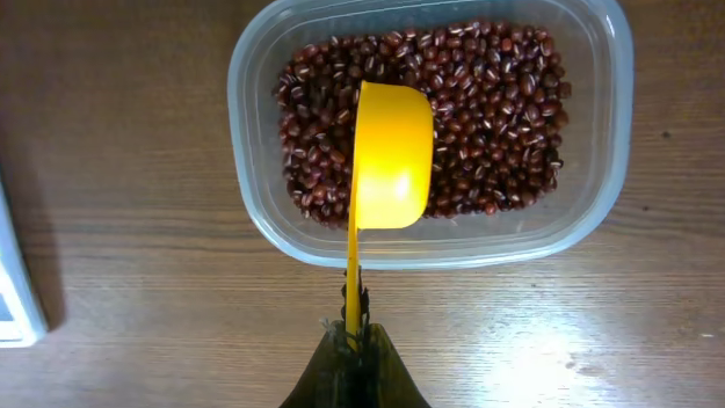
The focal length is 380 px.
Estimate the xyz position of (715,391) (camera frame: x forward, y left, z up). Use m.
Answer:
(0.240, -0.226, -0.120)

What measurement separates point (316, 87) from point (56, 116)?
19.3 cm

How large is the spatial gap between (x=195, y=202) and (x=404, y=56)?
0.539 ft

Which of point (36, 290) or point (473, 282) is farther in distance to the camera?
point (36, 290)

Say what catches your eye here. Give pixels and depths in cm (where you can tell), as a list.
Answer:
- beans [493, 102]: 17.9 cm
- yellow scoop [391, 153]

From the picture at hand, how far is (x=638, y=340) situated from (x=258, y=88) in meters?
0.27

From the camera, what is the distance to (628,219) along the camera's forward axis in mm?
224

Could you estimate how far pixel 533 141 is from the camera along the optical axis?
0.18 metres

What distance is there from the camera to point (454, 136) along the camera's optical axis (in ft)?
0.62

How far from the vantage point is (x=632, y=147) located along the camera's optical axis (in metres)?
0.22

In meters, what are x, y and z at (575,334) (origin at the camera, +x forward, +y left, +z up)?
(0.241, -0.138, -0.084)

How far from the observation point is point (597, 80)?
0.15 metres

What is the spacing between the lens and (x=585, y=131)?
0.535ft

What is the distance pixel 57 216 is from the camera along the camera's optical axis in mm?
261

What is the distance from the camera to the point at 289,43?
0.544ft

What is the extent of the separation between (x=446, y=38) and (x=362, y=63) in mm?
40

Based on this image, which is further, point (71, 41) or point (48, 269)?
point (48, 269)

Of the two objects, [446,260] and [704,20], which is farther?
[704,20]
